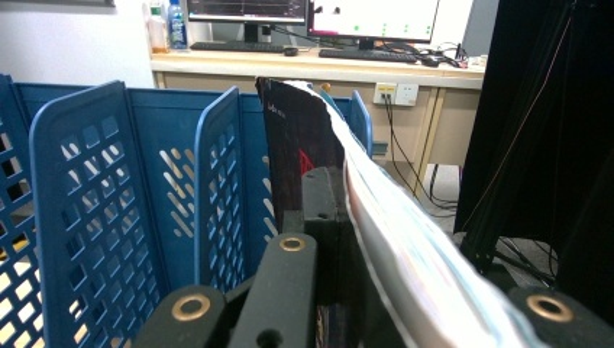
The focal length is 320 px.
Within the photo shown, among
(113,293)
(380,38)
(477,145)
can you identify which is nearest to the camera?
(113,293)

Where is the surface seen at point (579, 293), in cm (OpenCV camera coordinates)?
(91.5, 39.6, 104.0)

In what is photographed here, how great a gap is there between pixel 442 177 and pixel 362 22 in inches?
34.82

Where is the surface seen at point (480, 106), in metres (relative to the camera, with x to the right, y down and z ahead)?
(0.591, -0.231, 1.058)

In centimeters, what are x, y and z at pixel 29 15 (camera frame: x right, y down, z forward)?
(-108.5, -62.7, 123.1)

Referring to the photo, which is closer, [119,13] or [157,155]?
[157,155]

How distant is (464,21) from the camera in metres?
2.161

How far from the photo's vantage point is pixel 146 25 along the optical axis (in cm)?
124.8

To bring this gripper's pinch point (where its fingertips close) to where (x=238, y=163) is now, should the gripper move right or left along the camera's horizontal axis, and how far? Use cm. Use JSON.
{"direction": "left", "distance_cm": 5.8}

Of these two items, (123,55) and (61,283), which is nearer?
(61,283)

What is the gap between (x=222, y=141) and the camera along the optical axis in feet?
0.634

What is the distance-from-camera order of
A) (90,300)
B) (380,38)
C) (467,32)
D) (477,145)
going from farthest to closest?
(467,32)
(380,38)
(477,145)
(90,300)

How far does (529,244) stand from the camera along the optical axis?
143.1 centimetres

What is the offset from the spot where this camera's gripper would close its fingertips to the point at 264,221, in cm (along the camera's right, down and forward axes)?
(-4.4, 3.1, 15.4)

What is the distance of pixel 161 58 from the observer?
1.288m

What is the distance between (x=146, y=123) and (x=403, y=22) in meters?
1.550

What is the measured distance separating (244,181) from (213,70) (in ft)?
3.821

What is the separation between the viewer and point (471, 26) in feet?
7.347

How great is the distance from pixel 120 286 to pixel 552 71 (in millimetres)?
1160

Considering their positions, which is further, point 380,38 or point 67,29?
point 380,38

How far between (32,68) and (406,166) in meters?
1.685

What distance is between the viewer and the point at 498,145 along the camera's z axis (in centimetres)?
109.6

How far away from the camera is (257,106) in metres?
0.227

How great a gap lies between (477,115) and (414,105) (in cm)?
28.9

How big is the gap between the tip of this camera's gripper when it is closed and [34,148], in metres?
0.148

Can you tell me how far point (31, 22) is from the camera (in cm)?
124.2

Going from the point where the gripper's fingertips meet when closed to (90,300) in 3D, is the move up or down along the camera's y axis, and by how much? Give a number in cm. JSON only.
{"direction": "down", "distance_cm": 7.2}
